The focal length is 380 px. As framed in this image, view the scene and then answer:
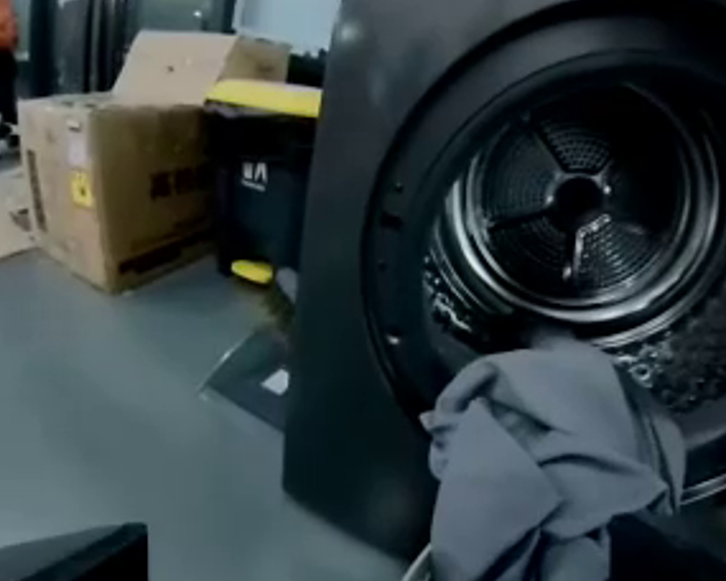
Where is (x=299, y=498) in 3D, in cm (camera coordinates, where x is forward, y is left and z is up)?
(53.7, 10.0, -31.8)

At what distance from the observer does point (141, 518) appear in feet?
1.545

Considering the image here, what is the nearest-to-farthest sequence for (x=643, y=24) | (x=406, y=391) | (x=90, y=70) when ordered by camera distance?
1. (x=643, y=24)
2. (x=406, y=391)
3. (x=90, y=70)

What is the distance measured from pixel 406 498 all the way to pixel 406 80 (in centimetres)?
44.5

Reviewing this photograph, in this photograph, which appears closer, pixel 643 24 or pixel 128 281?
pixel 643 24

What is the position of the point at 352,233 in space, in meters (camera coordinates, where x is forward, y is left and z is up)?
(0.342, 0.009, 0.051)

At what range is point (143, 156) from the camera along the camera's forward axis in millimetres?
896

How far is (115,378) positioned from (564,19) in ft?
2.892

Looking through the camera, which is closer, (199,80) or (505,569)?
(505,569)

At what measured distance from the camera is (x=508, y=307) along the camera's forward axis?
2.522 ft

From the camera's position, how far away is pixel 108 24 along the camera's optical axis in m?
1.635

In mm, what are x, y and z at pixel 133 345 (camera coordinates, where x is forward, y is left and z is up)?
(798, 522, -115)

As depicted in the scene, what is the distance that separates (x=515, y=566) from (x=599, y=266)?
0.638m

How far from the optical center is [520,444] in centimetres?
26.8

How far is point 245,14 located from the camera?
1.425 meters

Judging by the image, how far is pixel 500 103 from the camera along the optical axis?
10.41 inches

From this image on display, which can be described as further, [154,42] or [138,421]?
[154,42]

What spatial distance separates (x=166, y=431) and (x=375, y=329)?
1.608 feet

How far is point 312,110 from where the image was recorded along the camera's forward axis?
808mm

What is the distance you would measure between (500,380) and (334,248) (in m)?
0.189

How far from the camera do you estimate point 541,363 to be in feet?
0.994

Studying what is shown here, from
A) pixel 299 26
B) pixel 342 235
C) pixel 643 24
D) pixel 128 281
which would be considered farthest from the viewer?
pixel 299 26

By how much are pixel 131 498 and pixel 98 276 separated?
0.672 m
